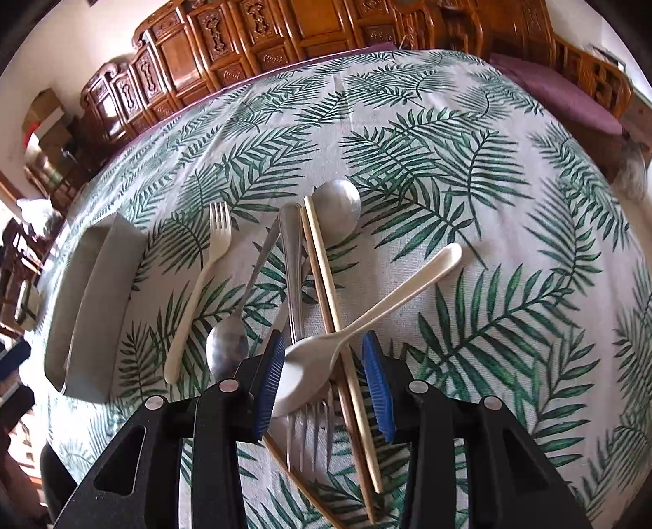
The range from the camera to the spot at pixel (355, 198) is 16.9 centimetres.
Of the spot at pixel (209, 285) and the spot at pixel (477, 326), the one farther from the camera is the spot at pixel (209, 285).
The distance separating the spot at pixel (352, 354) and the spot at pixel (106, 258) is roughly 24.6 centimetres.
The z-distance from the camera to the spot at pixel (352, 354) is 13.2 centimetres.
The spot at pixel (106, 258) is at a depth of 18.3 centimetres.
The spot at pixel (477, 326) and the spot at pixel (489, 334) are 0.9 centimetres apart.
Looking at the spot at pixel (280, 291) and the spot at pixel (489, 334), the one further back is the spot at pixel (280, 291).
